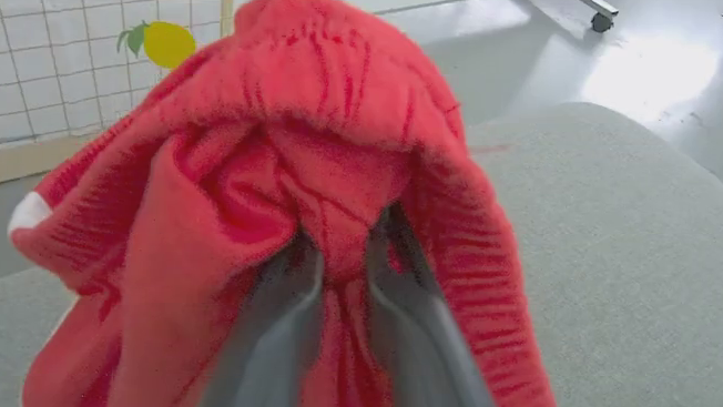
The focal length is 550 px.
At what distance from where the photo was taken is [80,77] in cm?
73.9

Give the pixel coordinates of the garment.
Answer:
(281, 111)

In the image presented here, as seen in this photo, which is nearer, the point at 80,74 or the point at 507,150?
the point at 507,150

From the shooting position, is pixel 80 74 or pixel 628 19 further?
pixel 628 19

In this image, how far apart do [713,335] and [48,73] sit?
2.630 feet

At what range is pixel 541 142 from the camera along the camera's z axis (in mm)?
572

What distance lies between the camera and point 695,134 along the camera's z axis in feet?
4.473

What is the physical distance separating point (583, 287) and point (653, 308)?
5.7 centimetres

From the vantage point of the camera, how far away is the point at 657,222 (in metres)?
0.520

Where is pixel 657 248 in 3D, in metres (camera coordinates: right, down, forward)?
(0.253, 0.038, 0.491)

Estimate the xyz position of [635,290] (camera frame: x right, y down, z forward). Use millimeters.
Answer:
(214, 67, 448)

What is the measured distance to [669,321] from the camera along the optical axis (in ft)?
1.423

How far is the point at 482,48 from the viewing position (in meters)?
1.393

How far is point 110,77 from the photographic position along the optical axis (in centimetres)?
76.6

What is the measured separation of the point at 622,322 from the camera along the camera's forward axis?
42.1 centimetres

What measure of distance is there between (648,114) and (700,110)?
0.617 feet

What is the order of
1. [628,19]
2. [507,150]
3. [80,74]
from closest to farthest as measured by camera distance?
[507,150], [80,74], [628,19]

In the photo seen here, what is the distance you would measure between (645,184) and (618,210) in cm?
6.8
